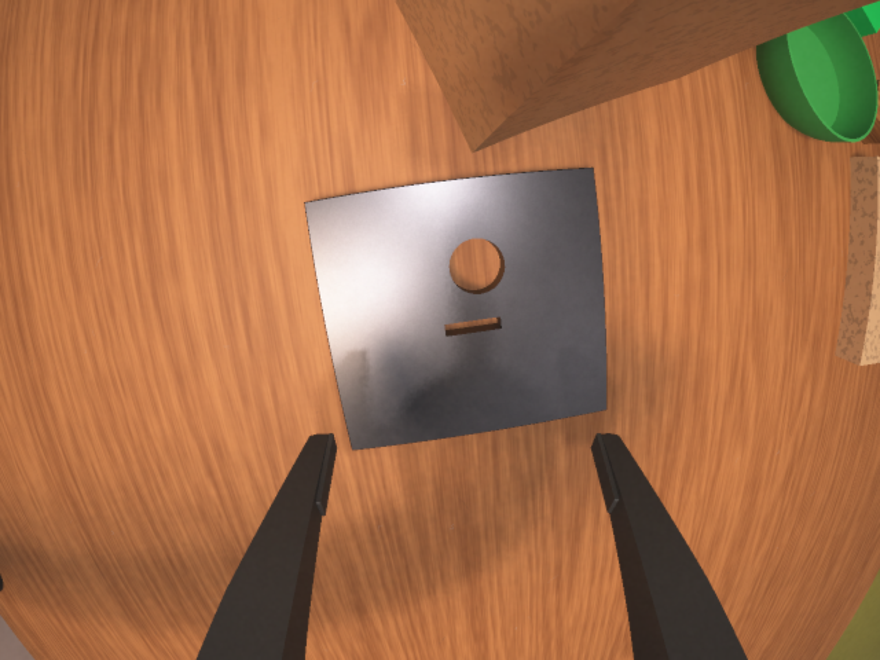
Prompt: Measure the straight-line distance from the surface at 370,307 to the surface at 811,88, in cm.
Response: 30 cm

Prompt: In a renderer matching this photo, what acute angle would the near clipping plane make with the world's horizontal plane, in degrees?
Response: 15°

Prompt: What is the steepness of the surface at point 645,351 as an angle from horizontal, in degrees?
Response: 0°

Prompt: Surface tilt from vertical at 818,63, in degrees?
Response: 90°

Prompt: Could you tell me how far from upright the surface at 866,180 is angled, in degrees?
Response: 0°

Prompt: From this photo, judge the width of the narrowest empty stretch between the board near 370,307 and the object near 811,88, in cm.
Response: 13 cm

